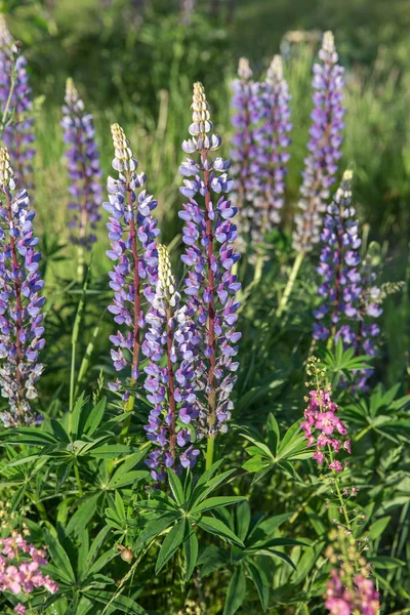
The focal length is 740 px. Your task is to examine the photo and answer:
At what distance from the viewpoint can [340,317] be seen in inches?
110

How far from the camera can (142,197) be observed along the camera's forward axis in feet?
6.56

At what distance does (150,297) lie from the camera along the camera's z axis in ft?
6.42

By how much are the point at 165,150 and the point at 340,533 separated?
419cm

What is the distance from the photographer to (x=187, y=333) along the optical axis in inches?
75.2

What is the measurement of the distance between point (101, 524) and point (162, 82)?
17.7 feet

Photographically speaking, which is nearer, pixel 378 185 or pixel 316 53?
pixel 378 185

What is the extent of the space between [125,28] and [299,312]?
281 inches

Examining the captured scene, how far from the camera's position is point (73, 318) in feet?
9.80

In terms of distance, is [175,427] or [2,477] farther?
[2,477]

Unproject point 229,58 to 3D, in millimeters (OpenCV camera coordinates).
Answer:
(247, -2544, 7543)

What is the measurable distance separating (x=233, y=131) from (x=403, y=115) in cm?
169

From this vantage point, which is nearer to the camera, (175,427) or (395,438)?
(175,427)

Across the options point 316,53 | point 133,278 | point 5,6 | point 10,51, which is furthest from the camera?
point 316,53

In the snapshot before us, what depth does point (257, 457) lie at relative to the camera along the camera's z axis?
199 cm

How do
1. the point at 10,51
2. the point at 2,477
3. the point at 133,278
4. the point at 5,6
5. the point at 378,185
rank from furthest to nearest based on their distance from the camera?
the point at 378,185, the point at 5,6, the point at 10,51, the point at 2,477, the point at 133,278

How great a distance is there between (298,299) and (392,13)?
10611 millimetres

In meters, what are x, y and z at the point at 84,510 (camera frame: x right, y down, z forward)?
(-0.33, 0.56, 2.03)

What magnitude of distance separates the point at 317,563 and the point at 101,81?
232 inches

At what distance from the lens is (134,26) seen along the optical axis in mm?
8656

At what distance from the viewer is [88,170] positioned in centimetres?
332

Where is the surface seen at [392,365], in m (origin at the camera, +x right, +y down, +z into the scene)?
(0.97, 0.30, 3.82)

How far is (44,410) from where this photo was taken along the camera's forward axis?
9.19ft
